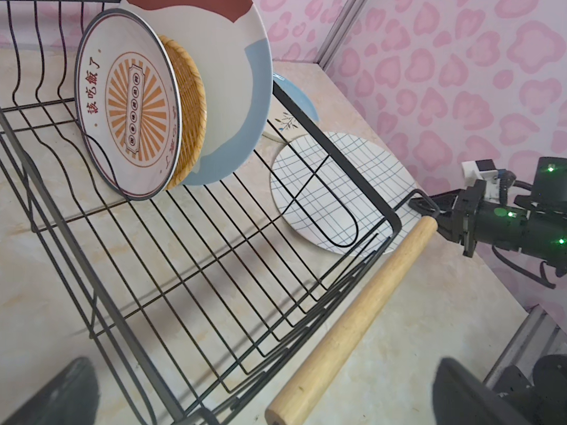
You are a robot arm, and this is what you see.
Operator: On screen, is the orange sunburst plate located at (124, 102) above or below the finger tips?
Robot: above
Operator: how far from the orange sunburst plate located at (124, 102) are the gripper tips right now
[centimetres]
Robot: 39.2 cm
